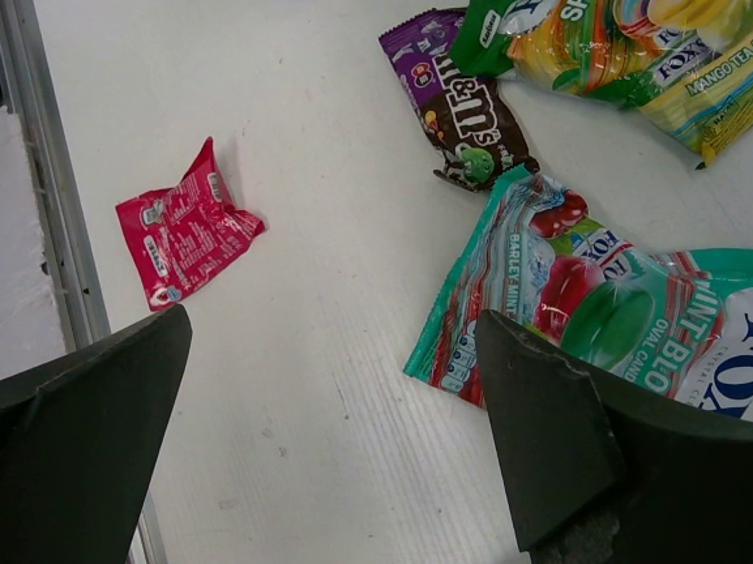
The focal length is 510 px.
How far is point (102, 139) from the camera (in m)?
0.42
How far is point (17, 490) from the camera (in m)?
0.07
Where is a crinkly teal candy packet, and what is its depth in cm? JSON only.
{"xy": [675, 323], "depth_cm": 22.2}
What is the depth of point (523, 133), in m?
0.30
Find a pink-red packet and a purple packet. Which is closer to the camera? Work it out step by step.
Pink-red packet: at (185, 231), depth ~ 35.3 cm
Purple packet: at (466, 120), depth ~ 28.7 cm
Compare the depths: 28.7 < 35.3
Closer: purple packet
